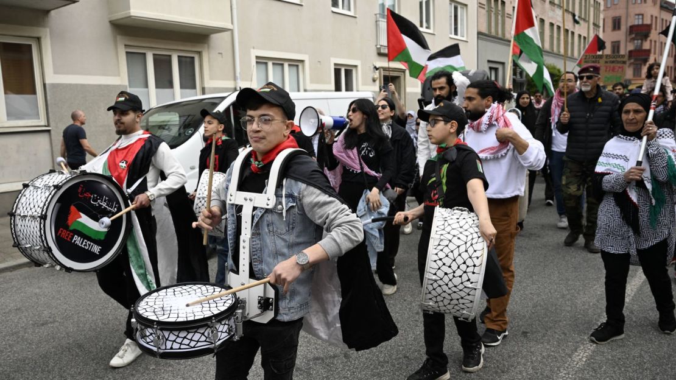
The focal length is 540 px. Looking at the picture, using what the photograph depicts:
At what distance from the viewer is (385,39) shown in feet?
64.0

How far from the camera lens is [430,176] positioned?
3537 millimetres

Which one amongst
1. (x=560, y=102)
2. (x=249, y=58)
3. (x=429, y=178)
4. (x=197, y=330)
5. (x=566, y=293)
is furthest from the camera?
(x=249, y=58)

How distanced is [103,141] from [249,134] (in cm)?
1046

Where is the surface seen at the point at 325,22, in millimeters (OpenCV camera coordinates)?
(-394, -5297, 17188)

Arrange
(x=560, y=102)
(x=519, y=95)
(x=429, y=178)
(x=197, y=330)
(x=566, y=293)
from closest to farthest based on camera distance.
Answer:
1. (x=197, y=330)
2. (x=429, y=178)
3. (x=566, y=293)
4. (x=560, y=102)
5. (x=519, y=95)

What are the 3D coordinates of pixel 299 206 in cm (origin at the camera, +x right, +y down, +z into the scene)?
(-16, 7, 234)

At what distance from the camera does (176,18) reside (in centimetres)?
1198

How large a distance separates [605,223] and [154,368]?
135 inches

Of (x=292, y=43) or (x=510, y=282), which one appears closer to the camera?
(x=510, y=282)

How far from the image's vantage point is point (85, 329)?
14.9ft

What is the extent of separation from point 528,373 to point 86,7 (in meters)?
11.0

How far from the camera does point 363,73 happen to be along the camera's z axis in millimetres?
19172

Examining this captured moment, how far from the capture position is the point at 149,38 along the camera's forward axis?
1228 cm

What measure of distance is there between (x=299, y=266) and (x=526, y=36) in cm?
656

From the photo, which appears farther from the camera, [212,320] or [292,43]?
[292,43]

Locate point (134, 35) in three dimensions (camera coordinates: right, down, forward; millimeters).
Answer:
(-4474, -3401, 11992)

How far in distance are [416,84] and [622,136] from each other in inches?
738

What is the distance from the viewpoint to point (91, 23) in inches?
441

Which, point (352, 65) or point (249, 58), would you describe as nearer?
point (249, 58)

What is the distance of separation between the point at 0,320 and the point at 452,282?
13.4 ft

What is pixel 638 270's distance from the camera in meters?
5.91

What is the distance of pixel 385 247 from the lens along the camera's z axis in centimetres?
545
